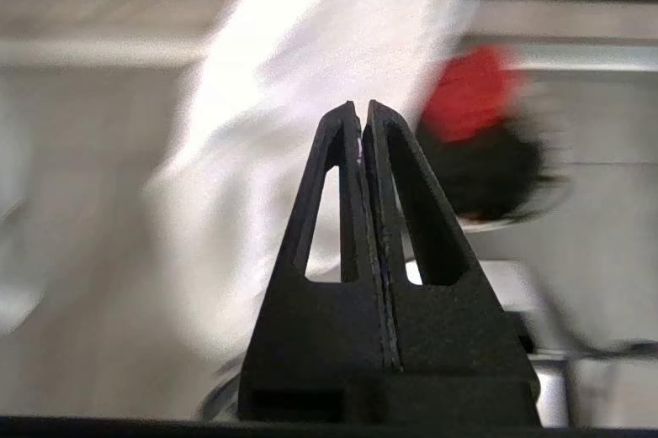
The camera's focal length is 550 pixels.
### Tell me how wide the red cloth near (x=469, y=99) is. Use centimetres.
18.6cm

### i need the depth for the red cloth near (x=469, y=99)
Use centimetres.
102.8cm

